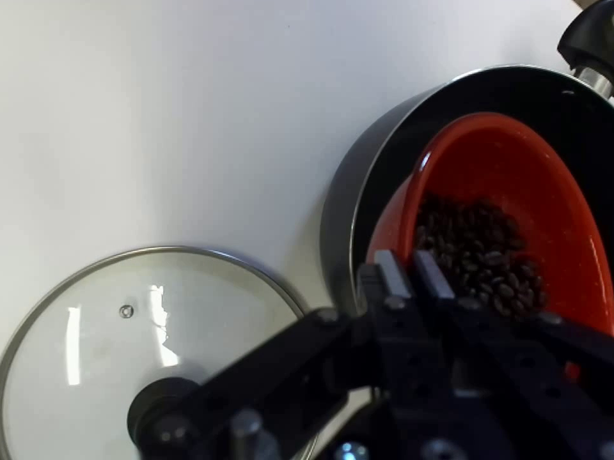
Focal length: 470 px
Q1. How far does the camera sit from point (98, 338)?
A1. 35.6 centimeters

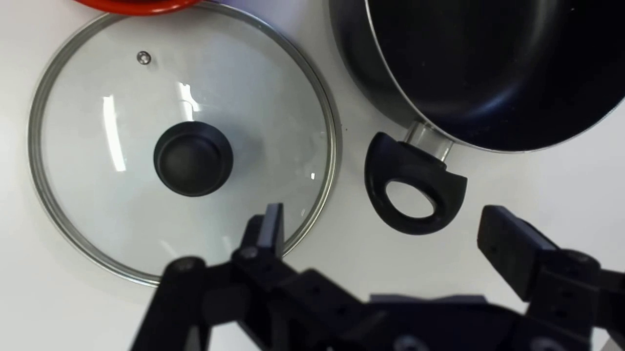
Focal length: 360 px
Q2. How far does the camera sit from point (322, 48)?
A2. 31.7 centimeters

